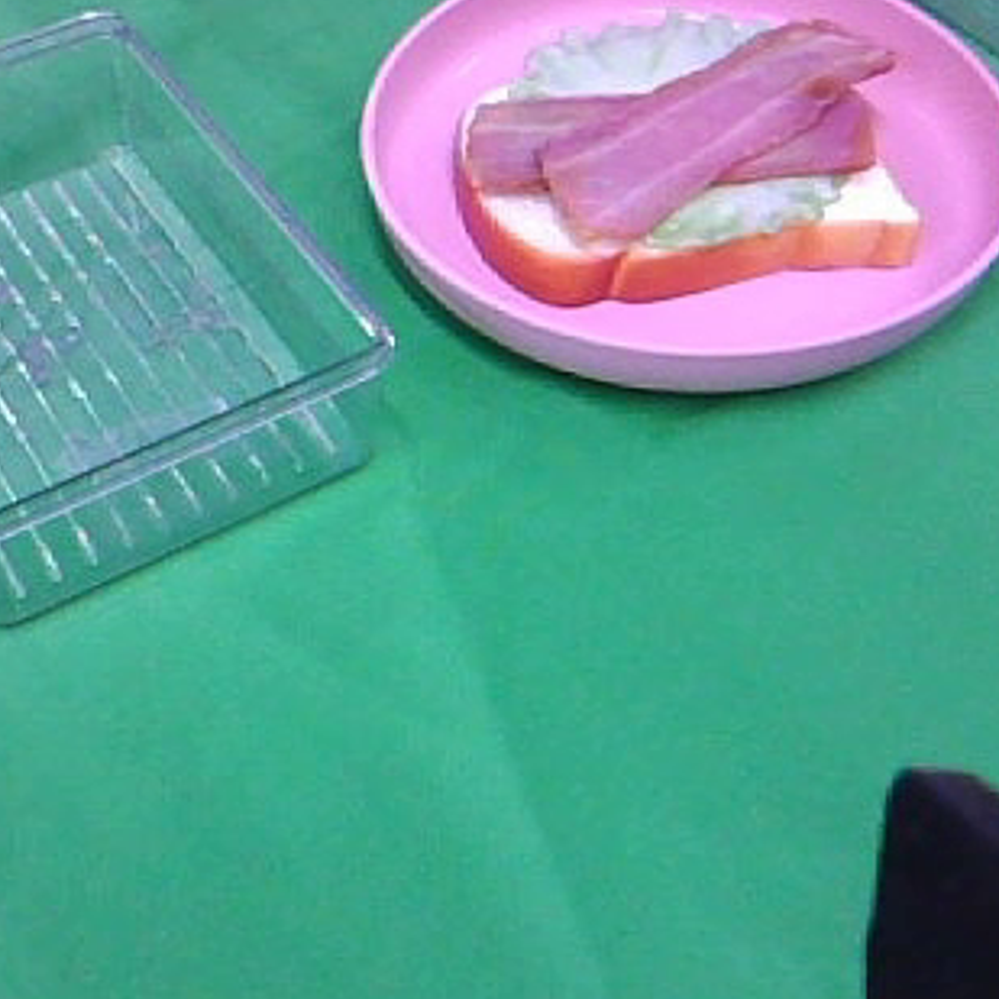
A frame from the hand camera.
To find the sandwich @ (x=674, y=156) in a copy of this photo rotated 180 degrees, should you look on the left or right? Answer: left
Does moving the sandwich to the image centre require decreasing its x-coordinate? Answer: yes
